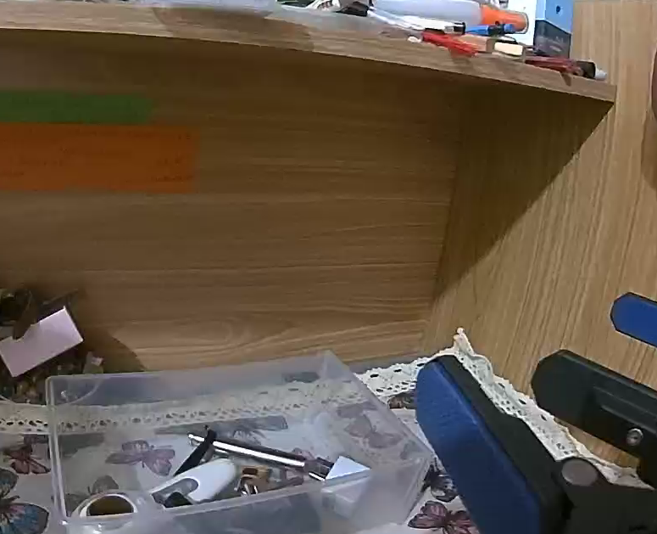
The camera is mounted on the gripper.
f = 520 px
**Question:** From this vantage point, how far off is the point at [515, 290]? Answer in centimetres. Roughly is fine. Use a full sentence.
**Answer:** In this image, the depth of the point at [515, 290] is roughly 54 centimetres.

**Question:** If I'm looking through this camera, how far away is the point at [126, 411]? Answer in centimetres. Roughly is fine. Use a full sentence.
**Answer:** In camera coordinates, the point at [126, 411] has a depth of 42 centimetres.

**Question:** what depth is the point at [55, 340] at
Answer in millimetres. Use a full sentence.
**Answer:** Measured from the camera, the point at [55, 340] is 393 millimetres away.

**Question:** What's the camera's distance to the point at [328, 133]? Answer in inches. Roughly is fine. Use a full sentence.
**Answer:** From the viewpoint of this photo, the point at [328, 133] is 21 inches away.

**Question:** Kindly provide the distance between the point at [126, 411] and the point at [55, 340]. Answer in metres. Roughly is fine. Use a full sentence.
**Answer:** The direct distance between the point at [126, 411] and the point at [55, 340] works out to 0.09 metres.

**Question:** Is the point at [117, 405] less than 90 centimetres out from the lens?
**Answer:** Yes.

